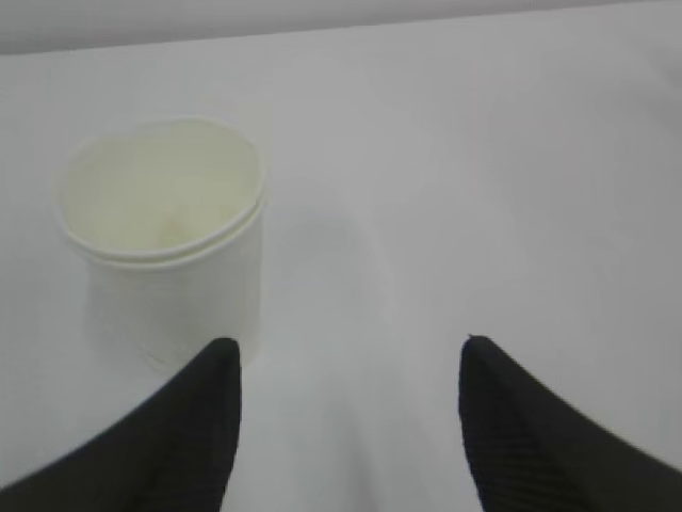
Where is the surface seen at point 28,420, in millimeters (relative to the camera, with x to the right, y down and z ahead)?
(-118, 68, 199)

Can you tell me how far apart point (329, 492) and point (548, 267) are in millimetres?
157

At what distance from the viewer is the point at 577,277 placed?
26.4 cm

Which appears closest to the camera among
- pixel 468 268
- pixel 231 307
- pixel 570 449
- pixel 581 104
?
pixel 570 449

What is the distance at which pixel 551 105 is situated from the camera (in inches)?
15.33

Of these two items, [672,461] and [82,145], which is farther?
[82,145]

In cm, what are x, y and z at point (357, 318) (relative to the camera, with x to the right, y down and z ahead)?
(0.8, 3.6, 24.0)

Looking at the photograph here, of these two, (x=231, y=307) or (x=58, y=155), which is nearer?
(x=231, y=307)

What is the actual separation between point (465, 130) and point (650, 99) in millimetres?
159

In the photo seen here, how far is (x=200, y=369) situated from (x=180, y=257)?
0.053m

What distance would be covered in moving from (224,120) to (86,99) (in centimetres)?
9.9

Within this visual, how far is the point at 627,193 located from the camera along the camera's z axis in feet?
1.036

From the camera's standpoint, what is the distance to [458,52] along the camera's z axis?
44.7cm

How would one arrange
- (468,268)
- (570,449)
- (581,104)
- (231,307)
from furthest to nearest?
(581,104) > (468,268) > (231,307) > (570,449)

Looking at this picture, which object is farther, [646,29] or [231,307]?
[646,29]

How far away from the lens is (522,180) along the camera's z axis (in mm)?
320

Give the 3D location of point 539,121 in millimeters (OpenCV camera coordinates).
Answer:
(140, -83, 371)

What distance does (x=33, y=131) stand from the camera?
0.336m

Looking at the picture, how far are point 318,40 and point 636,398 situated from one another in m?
0.364

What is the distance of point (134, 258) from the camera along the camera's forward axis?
0.473ft

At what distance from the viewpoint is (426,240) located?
0.915 feet

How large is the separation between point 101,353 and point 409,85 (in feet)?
0.945

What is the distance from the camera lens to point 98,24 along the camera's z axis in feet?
1.440
